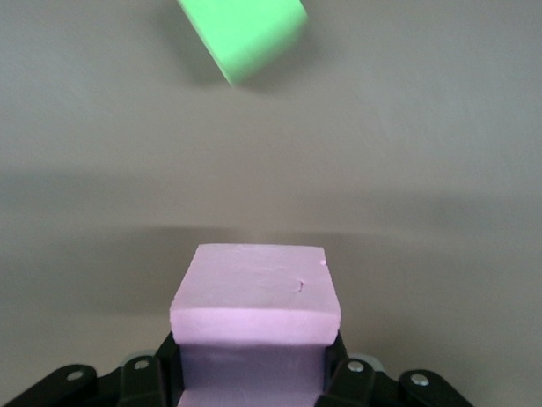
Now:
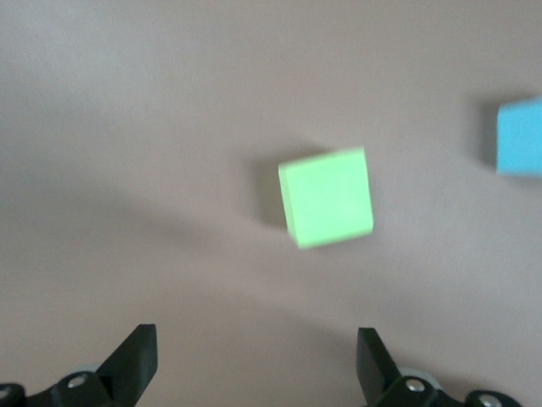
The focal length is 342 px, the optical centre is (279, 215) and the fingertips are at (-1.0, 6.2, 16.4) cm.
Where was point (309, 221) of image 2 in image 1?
[219, 25]
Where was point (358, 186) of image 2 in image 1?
out of view
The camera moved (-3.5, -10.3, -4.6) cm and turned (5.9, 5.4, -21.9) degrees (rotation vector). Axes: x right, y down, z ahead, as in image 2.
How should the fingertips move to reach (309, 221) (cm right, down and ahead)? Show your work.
In image 1: (219, 25)
Lens distortion: small
With the camera's turn undone = (219, 25) rotated by (-5.9, -5.4, 21.9) degrees = (256, 52)
Disparity in y = 52 - 221 = -169 px
Pixels from centre = 52 - 215 = -163 px
Depth = (focal length * move down - pixels from centre * move ahead) / disparity = (342 * (-10.3) - (-163) * (-4.6)) / (-169) = (-3522.6 - 749.8) / (-169) = -4272.4 / (-169) = 25.3 cm
Right of the camera = (x - centre x) * depth / focal length = (309 - 279) * 25.3 / 342 = 2.2 cm
Down from the camera = (y - centre y) * depth / focal length = (221 - 215) * 25.3 / 342 = 0.4 cm
From the fingertips = (right, down, depth) - fingertips = (2.2, 0.4, 25.3) - (-1.0, 6.2, 16.4) = (3.2, -5.8, 8.9) cm
Between the fingers? no
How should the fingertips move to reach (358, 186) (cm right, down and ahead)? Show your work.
In image 1: out of view, so can't triangulate
Depth ~ 24.8 cm
Right of the camera = (x - centre x) * depth / focal length = (358 - 279) * 24.8 / 342 = 5.7 cm
Down from the camera = (y - centre y) * depth / focal length = (186 - 215) * 24.8 / 342 = -2.1 cm
From the fingertips = (right, down, depth) - fingertips = (5.7, -2.1, 24.8) - (-1.0, 6.2, 16.4) = (6.7, -8.3, 8.4) cm
Between the fingers? no
